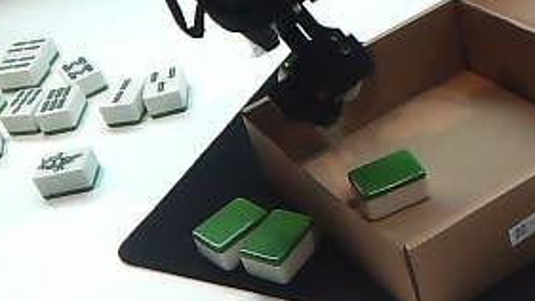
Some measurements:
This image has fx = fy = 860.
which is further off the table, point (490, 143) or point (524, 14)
Point (524, 14).
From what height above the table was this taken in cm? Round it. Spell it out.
Thirty-seven centimetres.
